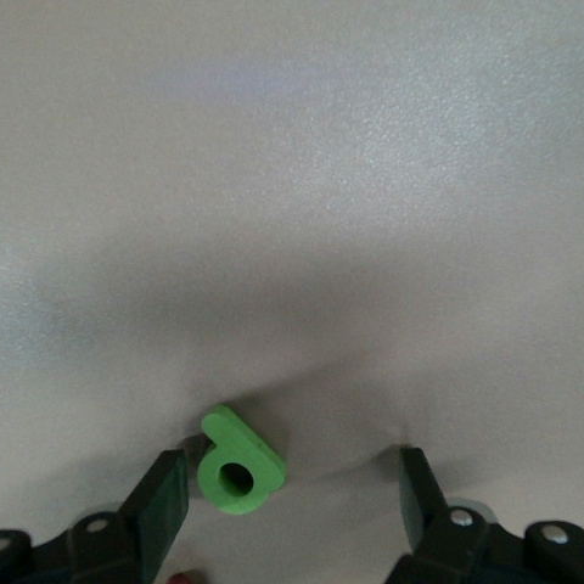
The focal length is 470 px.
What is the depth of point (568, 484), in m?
0.15
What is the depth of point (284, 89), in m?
0.14
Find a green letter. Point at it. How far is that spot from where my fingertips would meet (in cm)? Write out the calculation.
Where the fingertips would meet: at (292, 465), depth ≈ 16.4 cm
Green letter: at (239, 462), depth ≈ 14.5 cm
Ahead = object depth - fingertip depth = 14.5 - 16.4 = -1.9 cm
Right of the fingertips ≈ -1.5 cm
Down from the fingertips ≈ -0.8 cm
Total distance = √(ahead² + right² + down²) = √((-1.9)² + (-1.5)² + (-0.8)²) = 2.5 cm
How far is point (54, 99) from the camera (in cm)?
13.6
